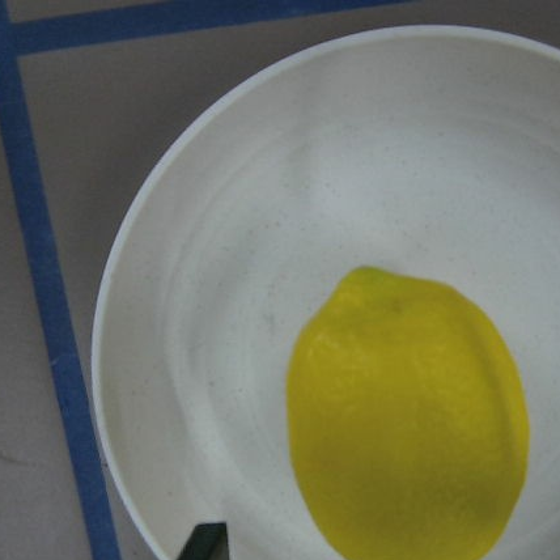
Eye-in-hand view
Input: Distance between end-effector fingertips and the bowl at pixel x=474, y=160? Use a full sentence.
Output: The Euclidean distance from the gripper fingertips to the bowl at pixel x=474, y=160 is 114 millimetres.
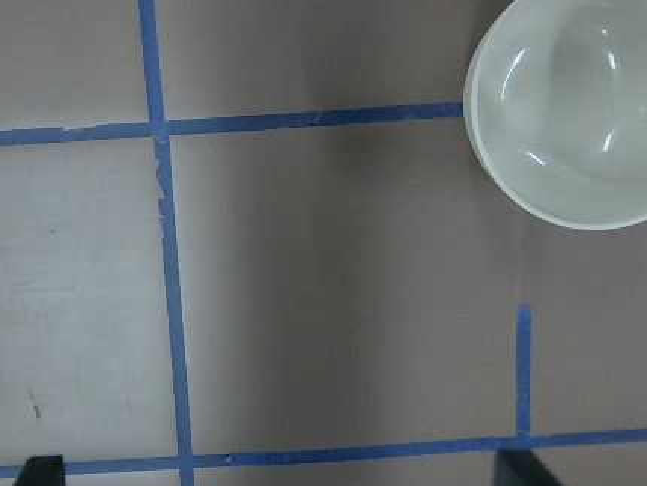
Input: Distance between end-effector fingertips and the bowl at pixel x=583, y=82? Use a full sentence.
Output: The Euclidean distance from the gripper fingertips to the bowl at pixel x=583, y=82 is 398 millimetres.
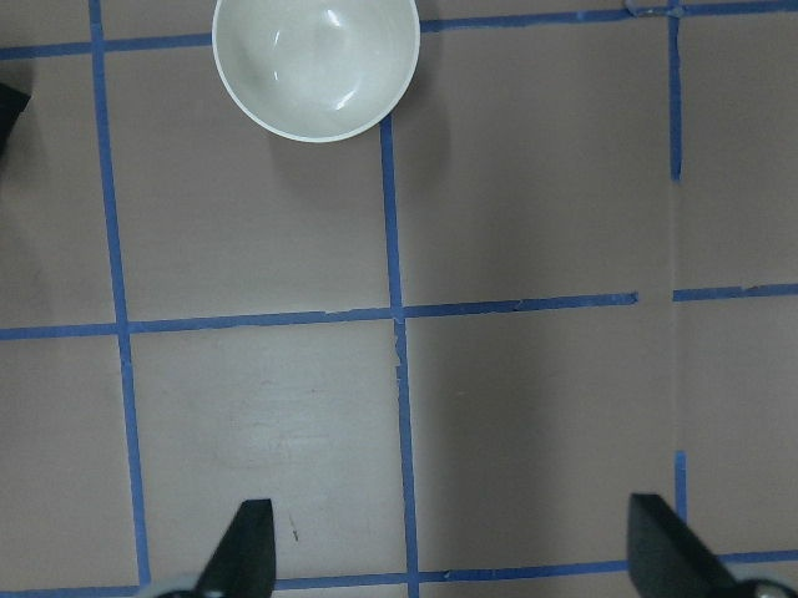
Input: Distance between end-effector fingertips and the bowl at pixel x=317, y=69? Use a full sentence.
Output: The Euclidean distance from the gripper fingertips to the bowl at pixel x=317, y=69 is 410 millimetres.
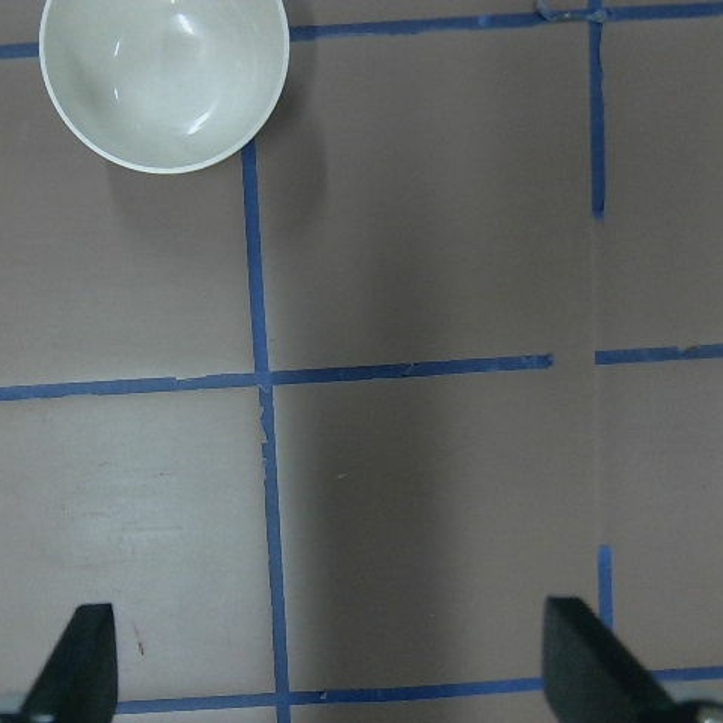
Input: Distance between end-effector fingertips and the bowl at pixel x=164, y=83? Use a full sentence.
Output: The Euclidean distance from the gripper fingertips to the bowl at pixel x=164, y=83 is 412 millimetres.
